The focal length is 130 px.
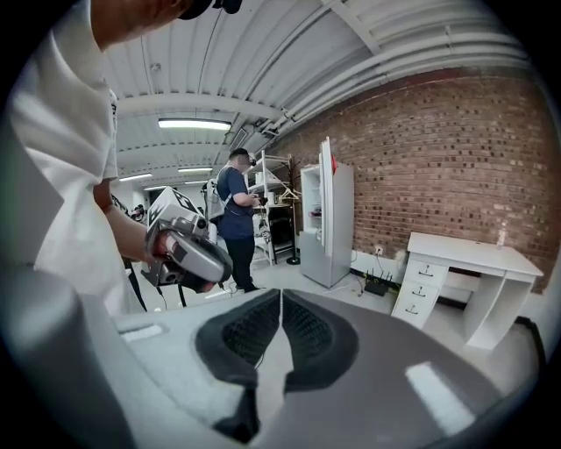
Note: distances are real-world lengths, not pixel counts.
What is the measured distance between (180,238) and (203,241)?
0.052 m

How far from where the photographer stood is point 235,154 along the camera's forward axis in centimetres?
127.9

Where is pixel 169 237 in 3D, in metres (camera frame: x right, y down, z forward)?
(-0.156, 0.018, 0.154)

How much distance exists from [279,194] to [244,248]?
1815 millimetres

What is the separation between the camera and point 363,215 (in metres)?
1.610

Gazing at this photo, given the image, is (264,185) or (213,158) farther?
(213,158)

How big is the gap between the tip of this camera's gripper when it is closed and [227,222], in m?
1.262

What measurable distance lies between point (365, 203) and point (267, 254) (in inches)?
76.12

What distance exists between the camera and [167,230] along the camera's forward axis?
15.7 centimetres

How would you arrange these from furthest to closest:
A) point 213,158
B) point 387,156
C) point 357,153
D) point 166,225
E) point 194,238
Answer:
point 213,158
point 357,153
point 387,156
point 194,238
point 166,225

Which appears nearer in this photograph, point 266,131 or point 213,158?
point 266,131

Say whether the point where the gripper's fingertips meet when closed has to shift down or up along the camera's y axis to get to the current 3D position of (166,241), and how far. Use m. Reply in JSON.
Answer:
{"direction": "up", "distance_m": 0.028}

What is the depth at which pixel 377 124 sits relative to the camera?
1180mm

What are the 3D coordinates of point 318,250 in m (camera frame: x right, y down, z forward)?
(0.463, 0.317, 1.571)

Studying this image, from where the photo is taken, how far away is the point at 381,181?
52.36 inches

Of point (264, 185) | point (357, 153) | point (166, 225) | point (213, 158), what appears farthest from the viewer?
point (213, 158)

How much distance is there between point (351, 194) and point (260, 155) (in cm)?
291.5

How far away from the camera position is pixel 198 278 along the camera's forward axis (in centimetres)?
18.2

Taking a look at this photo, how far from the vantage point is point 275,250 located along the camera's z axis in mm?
2432

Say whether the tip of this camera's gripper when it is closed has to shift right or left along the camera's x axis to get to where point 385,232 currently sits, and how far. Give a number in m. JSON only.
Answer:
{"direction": "right", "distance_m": 1.295}

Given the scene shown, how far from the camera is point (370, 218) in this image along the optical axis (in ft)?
5.030

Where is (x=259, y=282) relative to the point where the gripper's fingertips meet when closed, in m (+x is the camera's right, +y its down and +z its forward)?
(-0.307, 0.792, 1.708)

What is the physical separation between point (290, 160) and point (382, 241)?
2191mm

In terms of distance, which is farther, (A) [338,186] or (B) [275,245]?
(B) [275,245]

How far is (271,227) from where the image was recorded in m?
2.380

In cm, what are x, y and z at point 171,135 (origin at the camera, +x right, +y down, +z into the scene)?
(-269.2, -219.2, 233.9)

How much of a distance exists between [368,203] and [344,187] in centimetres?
41.1
